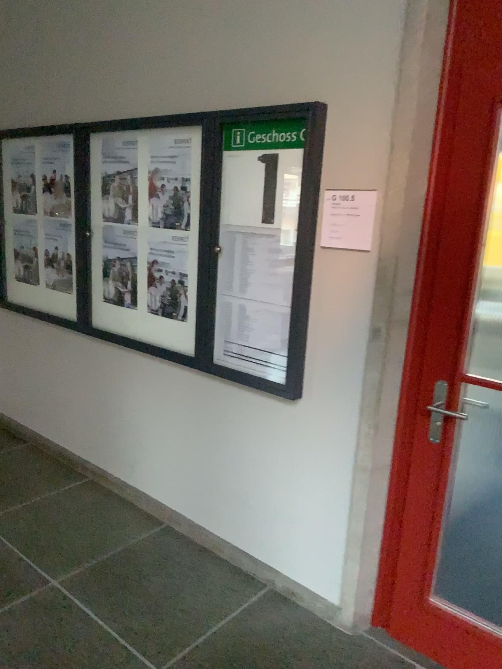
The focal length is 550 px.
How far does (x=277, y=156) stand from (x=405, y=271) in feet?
2.27

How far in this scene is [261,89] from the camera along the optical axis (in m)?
2.19

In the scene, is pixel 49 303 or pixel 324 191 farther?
pixel 49 303

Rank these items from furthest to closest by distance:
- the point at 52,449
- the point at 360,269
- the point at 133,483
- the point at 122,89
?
the point at 52,449 → the point at 133,483 → the point at 122,89 → the point at 360,269

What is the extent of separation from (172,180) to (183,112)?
302 millimetres

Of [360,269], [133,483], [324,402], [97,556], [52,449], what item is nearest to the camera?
[360,269]

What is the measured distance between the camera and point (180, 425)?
9.10 feet

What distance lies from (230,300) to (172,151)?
0.75 metres

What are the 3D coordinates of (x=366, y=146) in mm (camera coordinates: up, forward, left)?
(632, 1938, -405)

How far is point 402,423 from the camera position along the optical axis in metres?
2.06

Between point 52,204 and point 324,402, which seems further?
point 52,204

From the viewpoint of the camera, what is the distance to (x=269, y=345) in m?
2.33

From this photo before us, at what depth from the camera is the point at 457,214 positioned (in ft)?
5.95

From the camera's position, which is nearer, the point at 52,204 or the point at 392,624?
the point at 392,624

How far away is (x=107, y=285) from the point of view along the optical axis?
3.02m

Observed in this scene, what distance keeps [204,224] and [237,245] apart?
0.22 meters

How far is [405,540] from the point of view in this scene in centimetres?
210

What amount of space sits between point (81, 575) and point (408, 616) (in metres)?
1.37

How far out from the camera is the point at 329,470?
7.25ft

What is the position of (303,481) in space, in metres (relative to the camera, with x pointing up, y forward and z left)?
(-0.64, 2.30, -0.22)

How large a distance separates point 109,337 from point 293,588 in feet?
5.19

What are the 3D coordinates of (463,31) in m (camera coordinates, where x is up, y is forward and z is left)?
(0.93, 1.74, -0.67)

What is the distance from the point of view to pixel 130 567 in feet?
8.18
